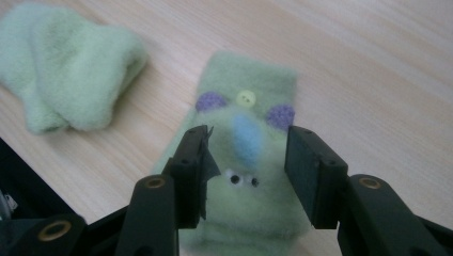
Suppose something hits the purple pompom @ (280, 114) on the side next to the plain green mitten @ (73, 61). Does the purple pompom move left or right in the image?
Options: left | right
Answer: right
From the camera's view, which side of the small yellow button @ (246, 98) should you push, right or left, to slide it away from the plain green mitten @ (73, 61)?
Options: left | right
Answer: left
